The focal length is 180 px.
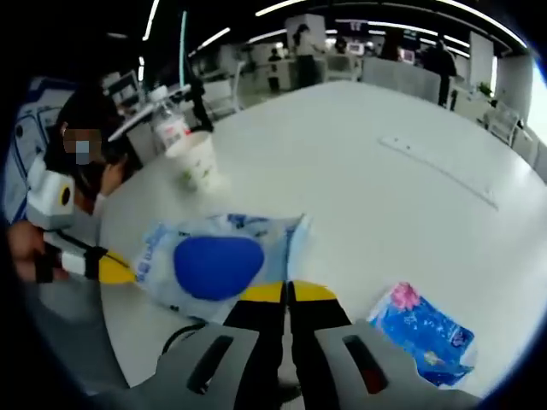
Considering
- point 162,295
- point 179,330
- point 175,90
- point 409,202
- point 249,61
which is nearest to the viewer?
point 179,330

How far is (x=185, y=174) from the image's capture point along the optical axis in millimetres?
234

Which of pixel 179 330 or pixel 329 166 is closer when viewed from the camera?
pixel 179 330

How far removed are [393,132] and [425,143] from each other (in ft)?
0.255

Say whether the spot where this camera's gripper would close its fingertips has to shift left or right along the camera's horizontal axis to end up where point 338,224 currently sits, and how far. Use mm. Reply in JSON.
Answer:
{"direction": "right", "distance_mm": 53}

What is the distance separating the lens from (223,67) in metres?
3.326

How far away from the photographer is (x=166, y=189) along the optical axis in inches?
11.88

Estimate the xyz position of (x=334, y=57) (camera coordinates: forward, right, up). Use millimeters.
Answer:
(1904, 763, 2048)

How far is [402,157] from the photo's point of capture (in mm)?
258

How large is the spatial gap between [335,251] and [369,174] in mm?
135

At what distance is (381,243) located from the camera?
16.5 cm

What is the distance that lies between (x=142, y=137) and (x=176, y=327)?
71.93 inches

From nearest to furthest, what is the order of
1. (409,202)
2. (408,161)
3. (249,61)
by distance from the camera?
(409,202) < (408,161) < (249,61)

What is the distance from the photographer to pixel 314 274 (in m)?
0.159

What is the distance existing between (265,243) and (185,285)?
3.84 inches

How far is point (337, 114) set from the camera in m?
0.417

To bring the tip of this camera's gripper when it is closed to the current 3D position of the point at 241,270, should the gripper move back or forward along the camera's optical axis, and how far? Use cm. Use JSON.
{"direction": "forward", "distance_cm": 3.1}

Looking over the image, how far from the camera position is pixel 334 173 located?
253mm

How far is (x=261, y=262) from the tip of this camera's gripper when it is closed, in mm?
44

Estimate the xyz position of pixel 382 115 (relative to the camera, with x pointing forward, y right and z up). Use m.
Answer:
(0.391, 0.270, 0.228)

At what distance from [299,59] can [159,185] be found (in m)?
3.420

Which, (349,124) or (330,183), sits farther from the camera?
(349,124)

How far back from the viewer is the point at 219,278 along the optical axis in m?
0.156

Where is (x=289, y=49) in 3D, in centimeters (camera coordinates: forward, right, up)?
(278.2, 16.8, 312.6)

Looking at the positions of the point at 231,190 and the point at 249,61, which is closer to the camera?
the point at 231,190

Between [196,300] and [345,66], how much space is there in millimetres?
2838

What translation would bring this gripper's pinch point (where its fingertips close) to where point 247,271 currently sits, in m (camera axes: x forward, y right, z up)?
(0.029, -0.043, -0.010)
